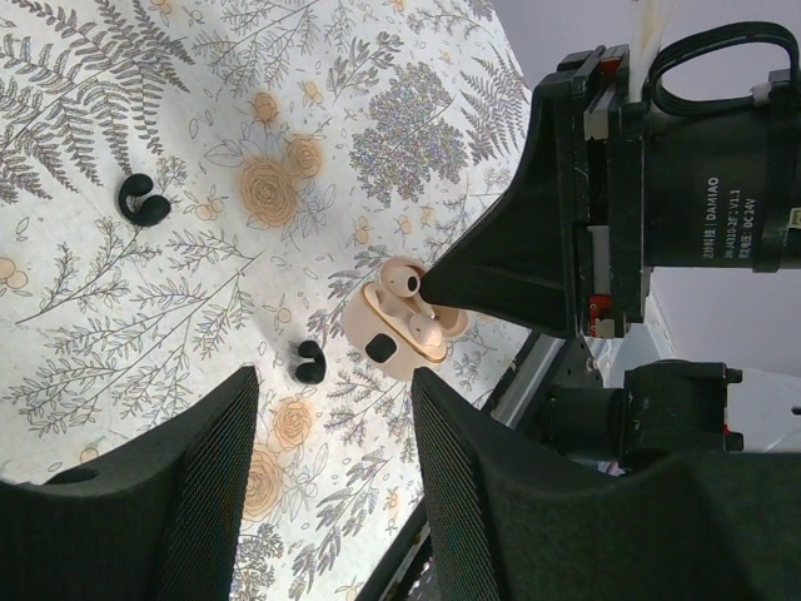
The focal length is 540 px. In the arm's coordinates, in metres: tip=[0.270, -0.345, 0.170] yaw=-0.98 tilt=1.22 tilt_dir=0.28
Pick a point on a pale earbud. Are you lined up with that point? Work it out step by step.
Pale earbud: pixel (424, 328)
Going straight down, the gripper lands at: (137, 398)
Gap right in the image ≈ 0.100 m
Gap up in the image ≈ 0.033 m
Image right, in the arm's axes = (cos(yaw), sin(yaw)) = (cos(-0.98), sin(-0.98)) = (0.557, -0.830)
Image up, in the arm's axes = (-sin(yaw), cos(yaw)) = (0.830, 0.557)
Move = gap right × image right + gap up × image up = 0.100 × (0.557, -0.830) + 0.033 × (0.830, 0.557) = (0.083, -0.065) m
New position = tip + move = (0.270, -0.345) + (0.083, -0.065) = (0.353, -0.410) m
Distance to move = √(0.083² + (-0.065)²) = 0.105 m
Lined up (within 0.02 m)? 0.105 ≥ 0.02, so no
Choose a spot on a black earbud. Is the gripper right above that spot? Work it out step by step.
Black earbud: pixel (148, 215)
Going straight down, the gripper lands at: (137, 398)
Gap right in the image ≈ -0.008 m, ignoring height (the point only appears right of the landing spot because of the viewpoint)
Gap up in the image ≈ 0.091 m
Image right, in the arm's axes = (cos(yaw), sin(yaw)) = (cos(-0.98), sin(-0.98)) = (0.557, -0.830)
Image up, in the arm's axes = (-sin(yaw), cos(yaw)) = (0.830, 0.557)
Move = gap right × image right + gap up × image up = -0.008 × (0.557, -0.830) + 0.091 × (0.830, 0.557) = (0.071, 0.057) m
New position = tip + move = (0.270, -0.345) + (0.071, 0.057) = (0.341, -0.288) m
Distance to move = √(0.071² + 0.057²) = 0.091 m
Lined up (within 0.02 m)? 0.091 ≥ 0.02, so no
